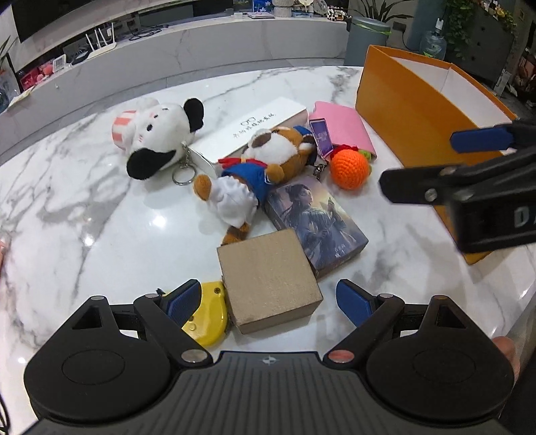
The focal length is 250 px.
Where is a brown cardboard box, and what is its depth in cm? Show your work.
Position in the image: (268, 278)
Endpoints: (226, 292), (310, 267)
Size in the image = sqrt((310 - 226)^2 + (292 - 267)^2) = 88 px
Real size: about 4.8 cm
Distance = focal length * real size / size in the image = 250 * 4.8 / 88 = 13.6 cm
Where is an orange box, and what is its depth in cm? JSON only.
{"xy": [414, 100], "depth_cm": 23.2}
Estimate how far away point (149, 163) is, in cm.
23.5
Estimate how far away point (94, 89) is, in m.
1.101
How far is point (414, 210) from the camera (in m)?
0.250
